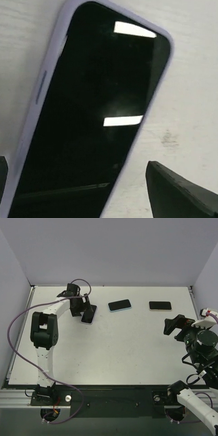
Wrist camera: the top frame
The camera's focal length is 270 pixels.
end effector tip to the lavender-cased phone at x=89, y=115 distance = 0.034m
